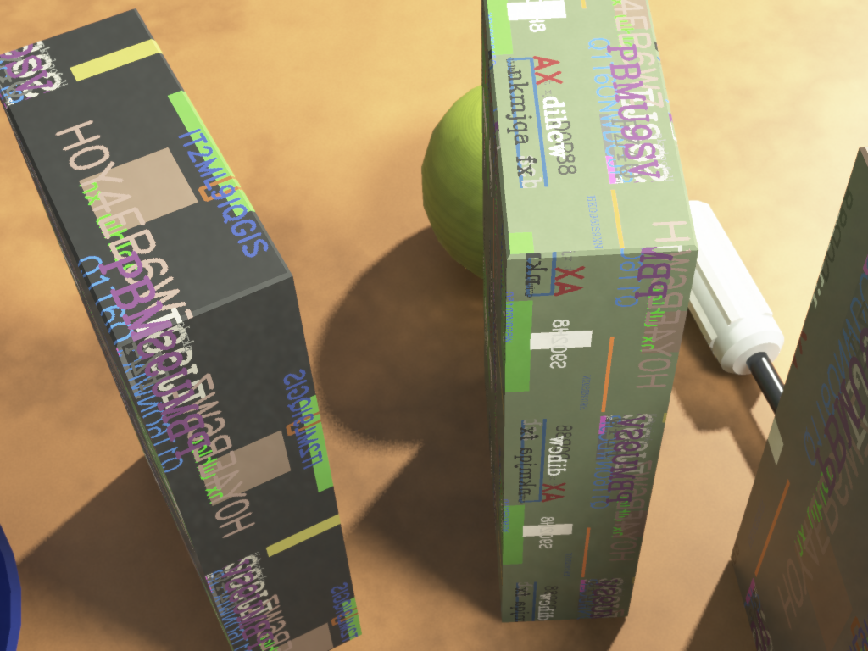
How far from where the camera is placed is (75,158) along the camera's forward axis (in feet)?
0.950

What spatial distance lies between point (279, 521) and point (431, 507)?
10.8cm

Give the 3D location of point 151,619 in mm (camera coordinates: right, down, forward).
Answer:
(-89, 93, 417)

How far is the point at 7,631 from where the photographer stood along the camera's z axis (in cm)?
38.7

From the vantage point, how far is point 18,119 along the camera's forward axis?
0.298 meters

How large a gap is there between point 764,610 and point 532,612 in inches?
2.72

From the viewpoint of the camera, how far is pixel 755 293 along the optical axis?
0.456 metres

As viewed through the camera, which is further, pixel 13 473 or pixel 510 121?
pixel 13 473

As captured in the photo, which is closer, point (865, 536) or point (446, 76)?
point (865, 536)

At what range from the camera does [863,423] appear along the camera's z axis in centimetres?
29.0

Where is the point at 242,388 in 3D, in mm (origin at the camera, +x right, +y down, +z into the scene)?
(-42, 14, 288)

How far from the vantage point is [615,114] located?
0.958ft

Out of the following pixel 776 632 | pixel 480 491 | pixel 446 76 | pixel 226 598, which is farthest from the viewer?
pixel 446 76

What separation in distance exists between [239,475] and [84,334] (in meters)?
0.195

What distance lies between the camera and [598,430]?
323mm

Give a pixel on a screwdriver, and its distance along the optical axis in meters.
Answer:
(732, 308), 0.451 meters

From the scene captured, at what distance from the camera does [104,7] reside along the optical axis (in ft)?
1.957

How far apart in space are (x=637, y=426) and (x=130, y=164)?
135 mm
